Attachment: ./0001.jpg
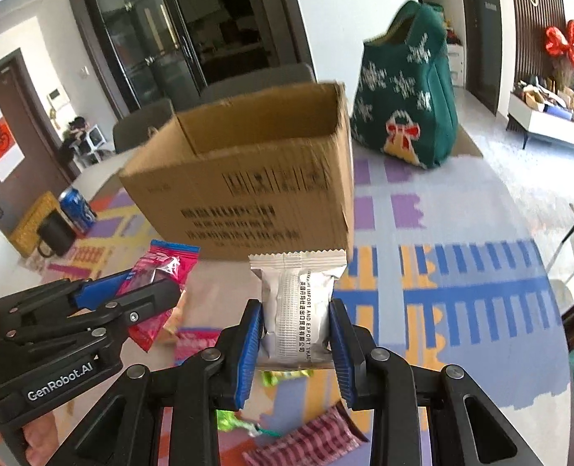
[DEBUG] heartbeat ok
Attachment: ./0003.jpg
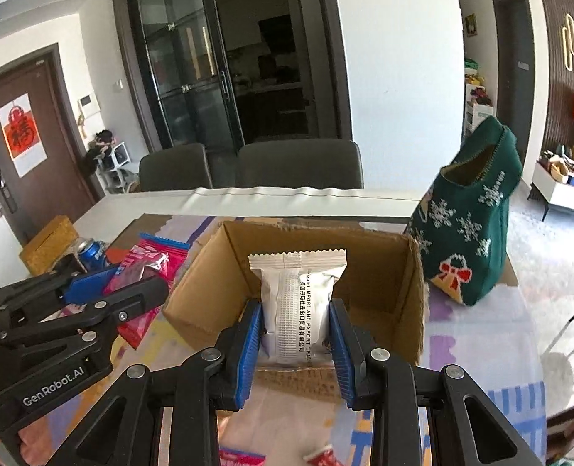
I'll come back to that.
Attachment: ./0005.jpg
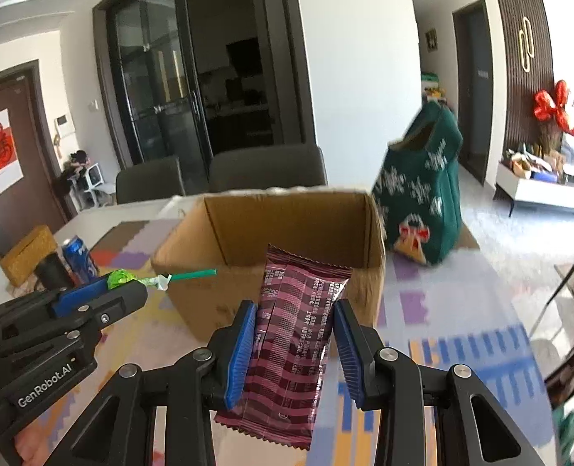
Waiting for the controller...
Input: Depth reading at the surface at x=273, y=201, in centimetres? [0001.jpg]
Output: 20.7 centimeters
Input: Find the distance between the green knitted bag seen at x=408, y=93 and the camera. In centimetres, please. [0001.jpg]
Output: 27.1 centimeters
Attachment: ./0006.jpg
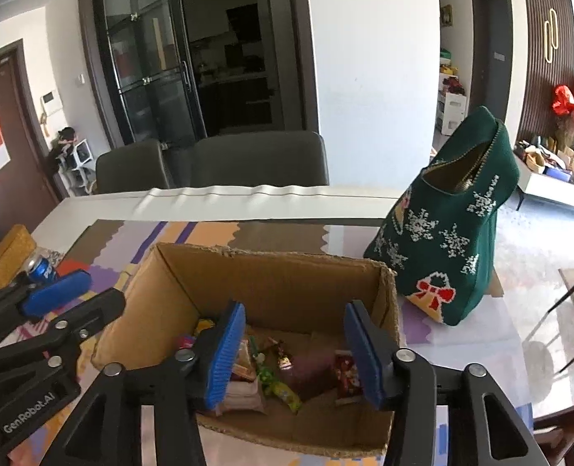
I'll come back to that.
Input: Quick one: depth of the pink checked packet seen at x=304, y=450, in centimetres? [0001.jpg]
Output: 14.4 centimeters
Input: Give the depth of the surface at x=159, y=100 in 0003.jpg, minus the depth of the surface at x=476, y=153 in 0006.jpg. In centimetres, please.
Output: 135.1 centimeters
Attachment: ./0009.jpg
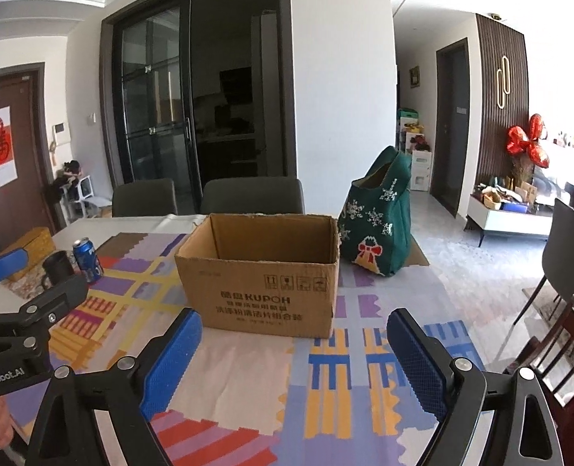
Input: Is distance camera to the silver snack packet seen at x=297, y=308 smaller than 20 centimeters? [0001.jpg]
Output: yes
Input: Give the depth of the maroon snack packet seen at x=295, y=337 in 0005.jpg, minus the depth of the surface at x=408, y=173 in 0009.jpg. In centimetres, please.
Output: -34.6 centimeters
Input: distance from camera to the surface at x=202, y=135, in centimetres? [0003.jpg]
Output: 168.3 centimeters
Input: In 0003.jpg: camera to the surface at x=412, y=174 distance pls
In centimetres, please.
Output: 126.9 centimeters
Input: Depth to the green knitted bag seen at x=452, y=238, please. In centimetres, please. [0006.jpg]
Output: 22.7 centimeters
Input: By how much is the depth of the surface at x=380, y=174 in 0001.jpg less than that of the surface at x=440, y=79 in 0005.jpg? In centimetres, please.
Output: 237.8 centimeters
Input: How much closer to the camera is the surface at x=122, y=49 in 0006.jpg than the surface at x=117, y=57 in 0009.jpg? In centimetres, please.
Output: 21.7 centimeters
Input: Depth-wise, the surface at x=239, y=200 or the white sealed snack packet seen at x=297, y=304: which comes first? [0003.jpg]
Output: the white sealed snack packet seen at x=297, y=304
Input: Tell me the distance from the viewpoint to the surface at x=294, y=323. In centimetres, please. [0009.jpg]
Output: 36.1 centimeters
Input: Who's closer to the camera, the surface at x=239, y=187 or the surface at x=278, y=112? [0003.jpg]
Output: the surface at x=239, y=187
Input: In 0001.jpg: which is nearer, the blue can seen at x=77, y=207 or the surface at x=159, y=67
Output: the blue can seen at x=77, y=207
